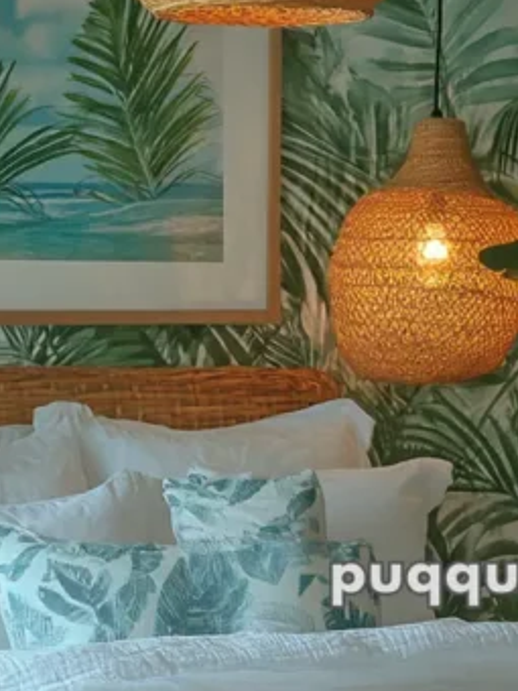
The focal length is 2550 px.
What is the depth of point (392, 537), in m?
4.797
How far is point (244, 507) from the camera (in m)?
4.391
